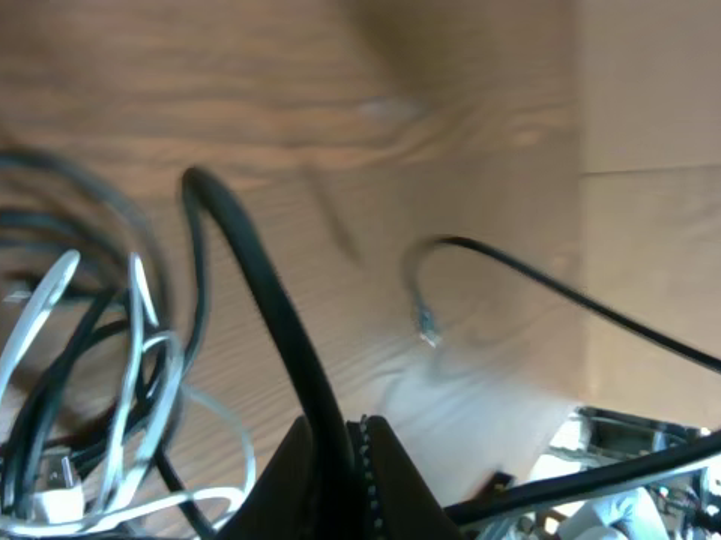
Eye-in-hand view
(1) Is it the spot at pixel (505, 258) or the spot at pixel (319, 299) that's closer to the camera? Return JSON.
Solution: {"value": "spot at pixel (319, 299)"}
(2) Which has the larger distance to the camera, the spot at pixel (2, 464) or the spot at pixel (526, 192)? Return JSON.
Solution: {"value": "spot at pixel (526, 192)"}
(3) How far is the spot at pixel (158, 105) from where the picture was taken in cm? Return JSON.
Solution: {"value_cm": 25}
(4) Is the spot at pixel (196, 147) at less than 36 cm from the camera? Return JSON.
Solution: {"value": true}
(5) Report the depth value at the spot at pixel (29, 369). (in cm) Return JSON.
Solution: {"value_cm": 21}
